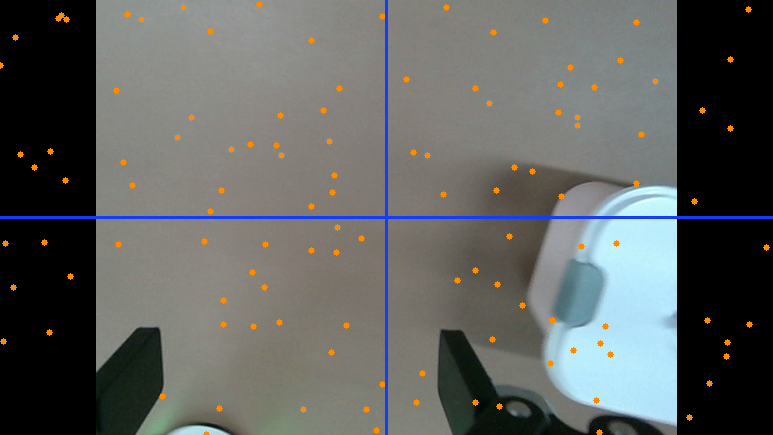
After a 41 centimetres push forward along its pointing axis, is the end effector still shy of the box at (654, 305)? Nope.
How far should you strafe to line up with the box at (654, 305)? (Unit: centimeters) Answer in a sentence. The sideways correction needed to align the end effector with the box at (654, 305) is 33.0 centimetres to the right.
